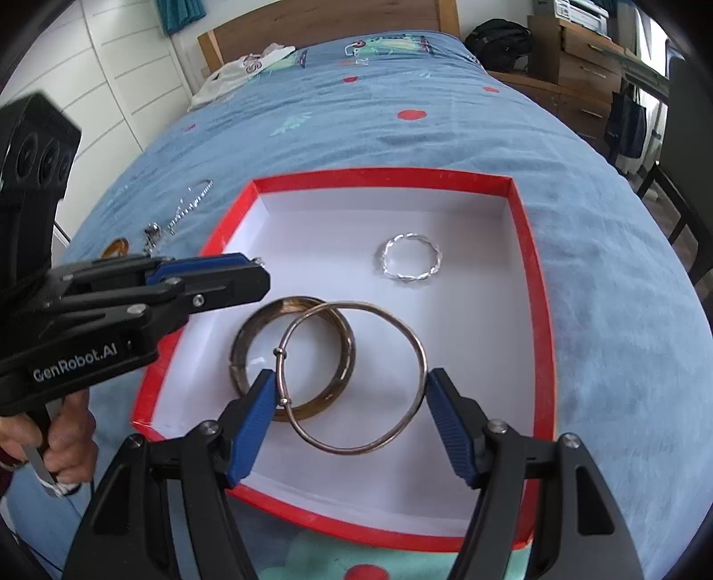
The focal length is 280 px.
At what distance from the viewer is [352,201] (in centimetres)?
20.4

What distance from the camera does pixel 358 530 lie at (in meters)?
0.08

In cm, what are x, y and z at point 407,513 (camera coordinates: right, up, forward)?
(2.6, -10.0, 9.9)

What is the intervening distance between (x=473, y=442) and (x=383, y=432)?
0.07 m

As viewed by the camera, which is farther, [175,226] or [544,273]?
[175,226]

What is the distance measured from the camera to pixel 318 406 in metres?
0.13

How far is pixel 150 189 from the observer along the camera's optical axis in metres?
0.38

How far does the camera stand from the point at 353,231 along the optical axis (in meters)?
0.20

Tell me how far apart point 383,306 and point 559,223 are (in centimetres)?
15.4

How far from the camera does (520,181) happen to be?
7.69 inches

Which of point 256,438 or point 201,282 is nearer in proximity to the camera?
point 256,438

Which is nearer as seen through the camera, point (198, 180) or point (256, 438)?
point (256, 438)

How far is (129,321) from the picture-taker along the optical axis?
0.199 feet

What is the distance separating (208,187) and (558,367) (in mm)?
395

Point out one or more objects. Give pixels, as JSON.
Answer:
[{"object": "twisted silver hoop", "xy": [411, 258]}, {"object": "silver chain necklace", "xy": [187, 209]}, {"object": "large thin metal bangle", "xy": [419, 352]}, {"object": "amber bangle", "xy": [116, 246]}, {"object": "dark brown bangle", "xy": [250, 333]}, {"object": "headboard", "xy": [329, 17]}]

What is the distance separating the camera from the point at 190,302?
0.10 metres

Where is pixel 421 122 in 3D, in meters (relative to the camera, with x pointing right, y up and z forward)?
(0.093, 0.240, 0.302)

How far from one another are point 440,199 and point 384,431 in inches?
6.12
